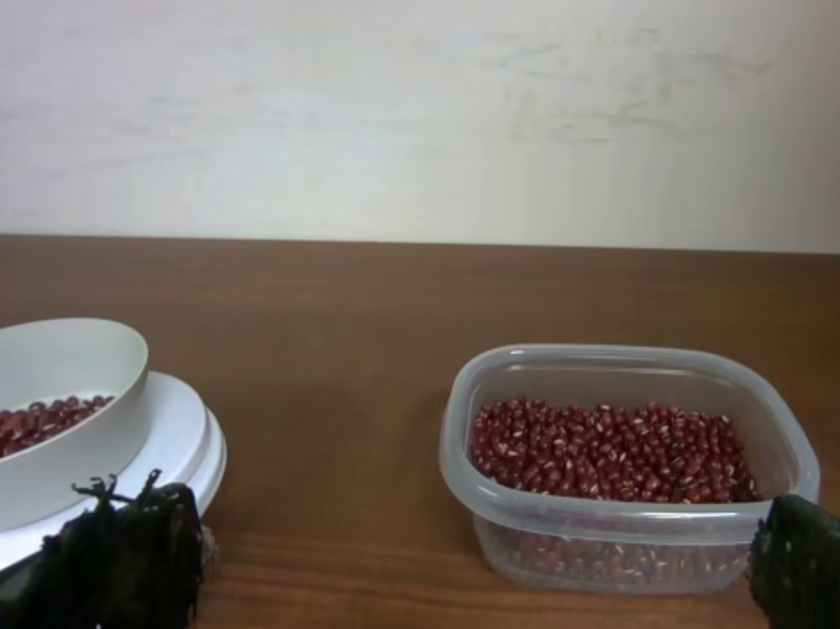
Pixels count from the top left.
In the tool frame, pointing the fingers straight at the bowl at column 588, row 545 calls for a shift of 4.1 cm right and 11.7 cm down.
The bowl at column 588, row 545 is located 16.1 cm from the end effector's fingertips.
